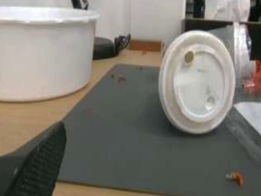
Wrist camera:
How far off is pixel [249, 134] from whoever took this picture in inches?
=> 12.1 inches.
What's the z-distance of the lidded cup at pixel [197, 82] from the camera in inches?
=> 11.5 inches.
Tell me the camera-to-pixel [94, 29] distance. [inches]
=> 17.5 inches.
